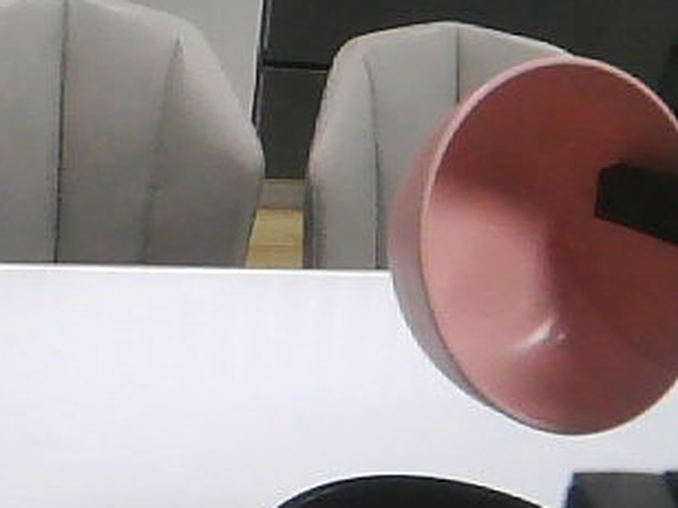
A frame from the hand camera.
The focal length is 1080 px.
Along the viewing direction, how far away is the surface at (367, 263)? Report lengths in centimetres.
The surface at (367, 263) appears at a camera distance of 146.2 centimeters.

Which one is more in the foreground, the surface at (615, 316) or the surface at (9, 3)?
Of the surface at (615, 316) and the surface at (9, 3), the one in front from the camera's view is the surface at (615, 316).

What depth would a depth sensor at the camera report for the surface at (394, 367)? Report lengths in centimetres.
The surface at (394, 367) is at a depth of 83.1 centimeters.

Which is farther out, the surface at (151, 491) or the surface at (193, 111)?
Between the surface at (151, 491) and the surface at (193, 111), the object deeper in the scene is the surface at (193, 111).

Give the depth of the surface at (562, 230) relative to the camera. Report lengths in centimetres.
Seen from the camera, the surface at (562, 230) lies at a depth of 44.4 centimeters.

